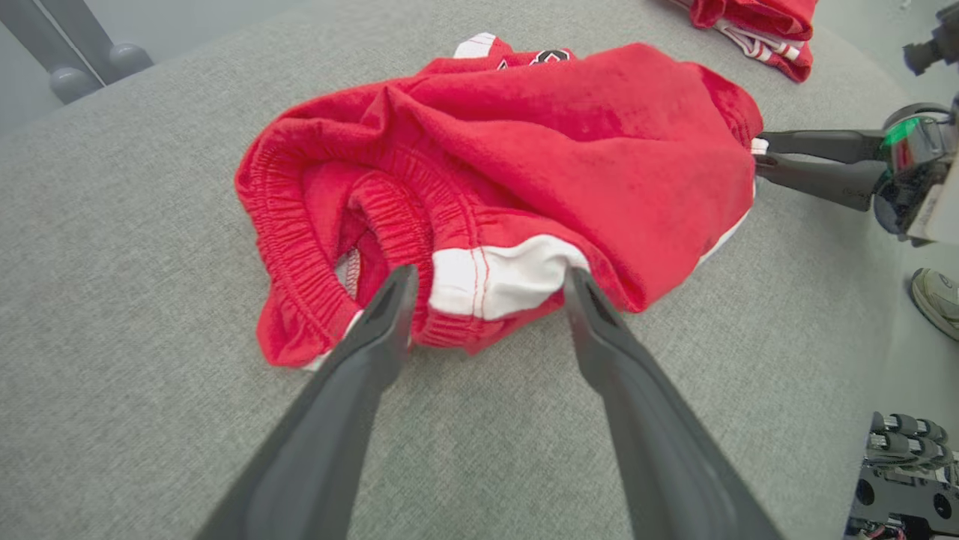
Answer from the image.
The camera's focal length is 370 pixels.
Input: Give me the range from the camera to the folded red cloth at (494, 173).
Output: approximately 126 millimeters
